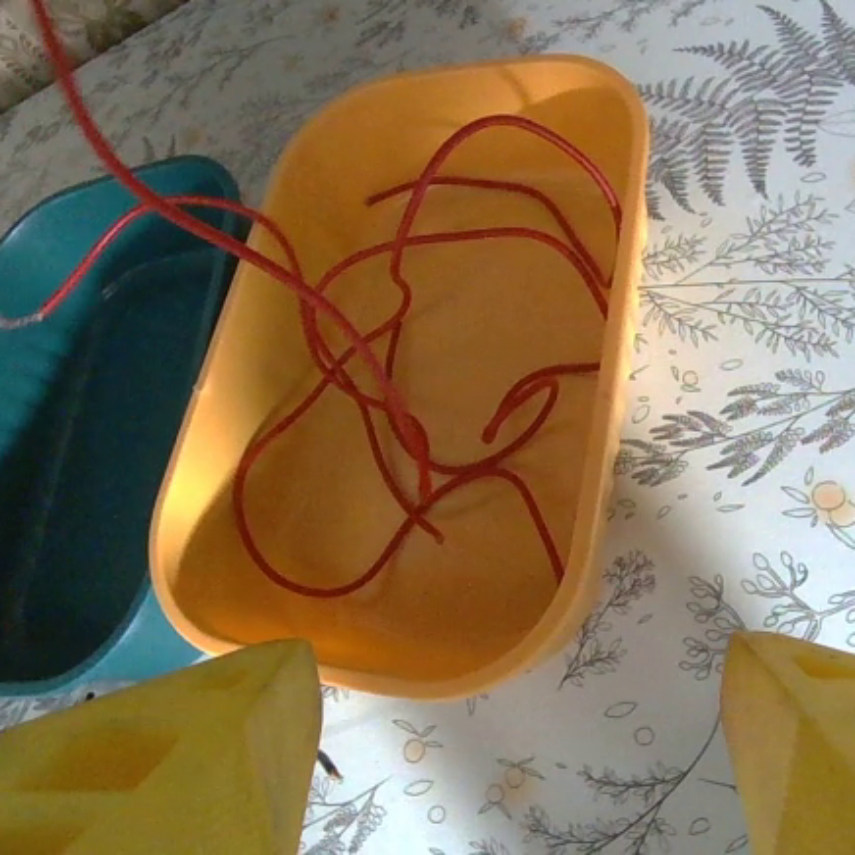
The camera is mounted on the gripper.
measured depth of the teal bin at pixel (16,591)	373mm
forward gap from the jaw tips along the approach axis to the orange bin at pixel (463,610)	157mm
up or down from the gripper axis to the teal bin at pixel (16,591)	Down
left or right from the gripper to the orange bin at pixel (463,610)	Left
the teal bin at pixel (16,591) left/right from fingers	Left: 243mm
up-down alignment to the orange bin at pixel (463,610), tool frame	Down: 128mm
